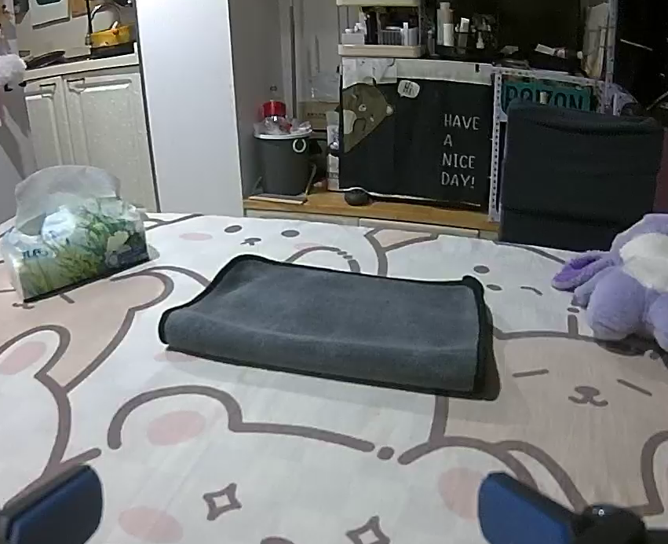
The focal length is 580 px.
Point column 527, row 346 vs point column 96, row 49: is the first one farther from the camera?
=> No.
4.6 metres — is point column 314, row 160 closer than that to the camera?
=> Yes.
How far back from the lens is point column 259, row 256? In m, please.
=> ~0.69 metres.
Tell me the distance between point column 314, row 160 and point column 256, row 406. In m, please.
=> ~2.17 metres.
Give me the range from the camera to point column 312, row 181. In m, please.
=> ~2.58 metres.
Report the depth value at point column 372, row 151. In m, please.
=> ~2.36 metres.
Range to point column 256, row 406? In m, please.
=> ~0.47 metres.
